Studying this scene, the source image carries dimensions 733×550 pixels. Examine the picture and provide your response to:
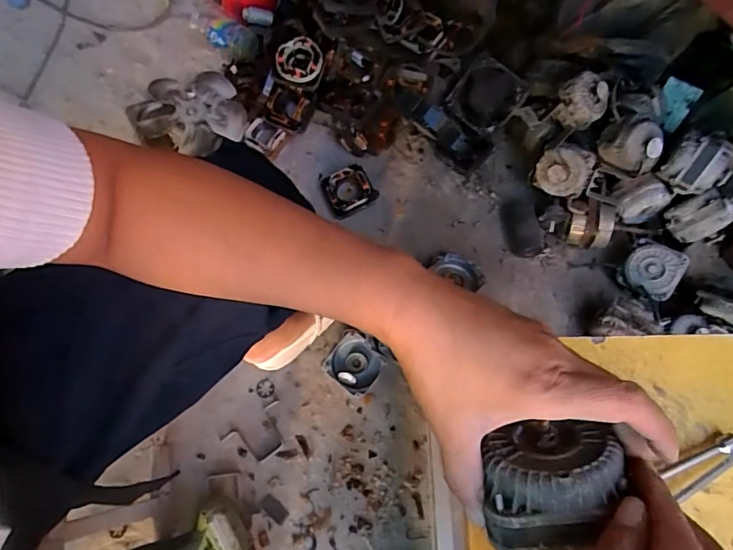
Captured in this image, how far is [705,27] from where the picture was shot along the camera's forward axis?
82.5 centimetres

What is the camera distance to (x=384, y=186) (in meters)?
0.91

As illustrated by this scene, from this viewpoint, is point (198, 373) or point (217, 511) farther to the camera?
point (217, 511)

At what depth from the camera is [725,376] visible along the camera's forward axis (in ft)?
1.15

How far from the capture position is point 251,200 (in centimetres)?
29.4

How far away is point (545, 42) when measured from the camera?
32.69 inches

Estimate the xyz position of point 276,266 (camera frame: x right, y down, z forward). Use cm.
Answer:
(-5.1, -0.5, 27.7)

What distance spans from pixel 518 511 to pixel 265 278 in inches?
7.37

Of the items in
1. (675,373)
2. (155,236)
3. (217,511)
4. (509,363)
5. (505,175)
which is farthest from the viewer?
(505,175)

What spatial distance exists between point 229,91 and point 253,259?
0.72 metres

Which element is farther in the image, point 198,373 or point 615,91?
point 615,91

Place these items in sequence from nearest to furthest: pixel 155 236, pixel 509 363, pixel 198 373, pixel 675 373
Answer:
1. pixel 509 363
2. pixel 155 236
3. pixel 675 373
4. pixel 198 373

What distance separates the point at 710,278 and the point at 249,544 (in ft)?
2.60

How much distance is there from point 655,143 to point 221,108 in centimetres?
70.4

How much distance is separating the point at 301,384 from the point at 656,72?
78.5 cm

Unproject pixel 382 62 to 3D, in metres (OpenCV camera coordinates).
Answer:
(0.028, -0.364, 0.836)

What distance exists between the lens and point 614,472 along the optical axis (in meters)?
0.26

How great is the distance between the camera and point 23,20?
3.314ft

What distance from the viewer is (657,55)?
814 mm

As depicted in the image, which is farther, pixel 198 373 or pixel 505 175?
pixel 505 175

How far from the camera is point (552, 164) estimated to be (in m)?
0.79

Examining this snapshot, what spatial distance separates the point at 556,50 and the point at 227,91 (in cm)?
58.0

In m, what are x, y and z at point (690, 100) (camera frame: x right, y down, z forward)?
(0.560, -0.301, 0.844)
